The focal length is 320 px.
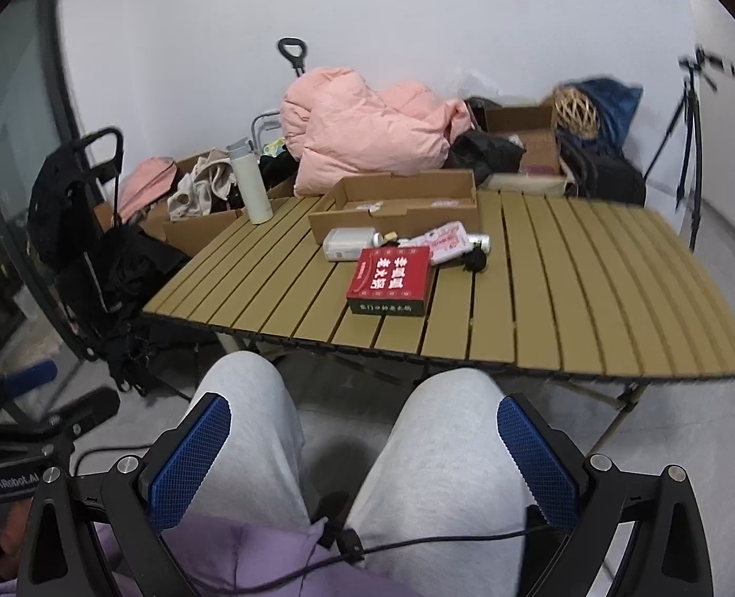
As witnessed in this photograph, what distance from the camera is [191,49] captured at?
1.04 m

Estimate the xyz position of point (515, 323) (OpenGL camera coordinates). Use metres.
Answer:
(0.190, -0.032, -0.382)

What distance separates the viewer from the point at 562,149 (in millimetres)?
770

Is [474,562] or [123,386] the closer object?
[474,562]

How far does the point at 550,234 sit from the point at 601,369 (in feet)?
1.02

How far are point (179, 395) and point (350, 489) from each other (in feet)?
2.16

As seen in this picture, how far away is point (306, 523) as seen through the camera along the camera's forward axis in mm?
295

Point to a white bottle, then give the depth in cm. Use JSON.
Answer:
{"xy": [250, 181], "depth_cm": 70.6}

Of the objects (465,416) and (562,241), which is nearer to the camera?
(465,416)

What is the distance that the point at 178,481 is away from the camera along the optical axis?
7.1 centimetres

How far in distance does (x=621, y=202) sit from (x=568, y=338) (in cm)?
72.5

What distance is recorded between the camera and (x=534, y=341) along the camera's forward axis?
1.156 feet

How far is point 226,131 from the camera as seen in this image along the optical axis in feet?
4.29

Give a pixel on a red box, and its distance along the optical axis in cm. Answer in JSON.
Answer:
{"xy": [392, 278], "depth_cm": 43.5}

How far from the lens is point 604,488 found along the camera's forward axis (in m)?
0.05

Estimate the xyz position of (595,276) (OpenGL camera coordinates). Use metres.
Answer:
(0.361, 0.035, -0.415)

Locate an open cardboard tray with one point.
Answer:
[401, 205]

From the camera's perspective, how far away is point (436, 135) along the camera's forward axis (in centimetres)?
72.6

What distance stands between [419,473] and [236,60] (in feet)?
5.25

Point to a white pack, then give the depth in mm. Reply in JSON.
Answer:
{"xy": [350, 241], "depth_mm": 539}

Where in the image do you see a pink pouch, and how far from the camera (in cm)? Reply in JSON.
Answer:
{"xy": [449, 240], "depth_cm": 49.1}

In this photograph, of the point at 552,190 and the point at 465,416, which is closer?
the point at 465,416

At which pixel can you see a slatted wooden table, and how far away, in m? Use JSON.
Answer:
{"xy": [579, 302], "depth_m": 0.383}
